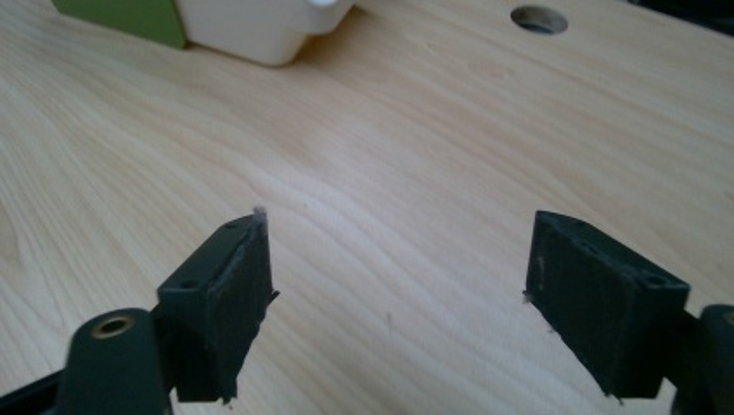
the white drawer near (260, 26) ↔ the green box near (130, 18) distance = 4.6 in.
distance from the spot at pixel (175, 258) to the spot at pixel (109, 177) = 2.9 in.
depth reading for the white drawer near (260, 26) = 10.0 in.
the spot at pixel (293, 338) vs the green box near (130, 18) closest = The spot at pixel (293, 338).
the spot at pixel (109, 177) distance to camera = 8.6 in.
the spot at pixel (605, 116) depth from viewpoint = 10.3 in.
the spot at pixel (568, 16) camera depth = 13.3 in.
